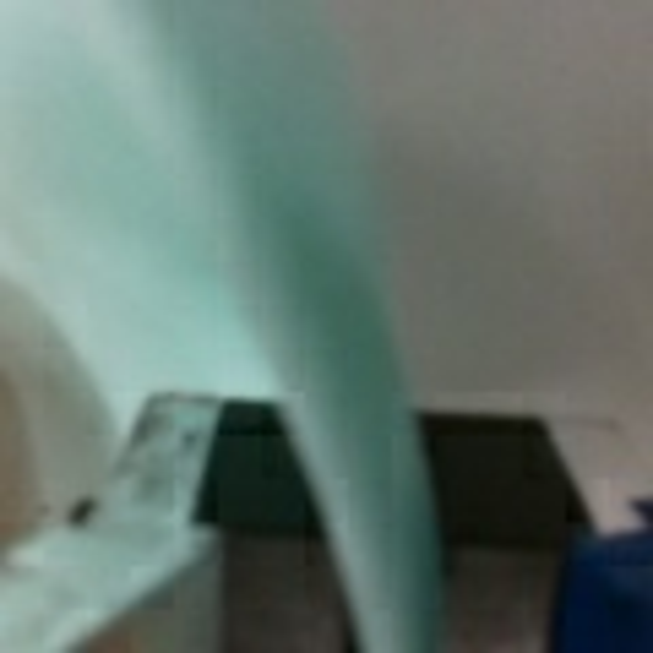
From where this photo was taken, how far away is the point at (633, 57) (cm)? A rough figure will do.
13 cm or so.
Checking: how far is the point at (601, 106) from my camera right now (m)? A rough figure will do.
I'd say 0.13 m.
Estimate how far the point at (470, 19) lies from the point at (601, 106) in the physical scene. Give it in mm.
It comes to 25 mm.
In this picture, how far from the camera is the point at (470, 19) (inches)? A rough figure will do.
The camera is 5 in from the point at (470, 19).
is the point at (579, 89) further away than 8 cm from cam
Yes
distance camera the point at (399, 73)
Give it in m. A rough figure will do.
It's roughly 0.14 m from the lens.
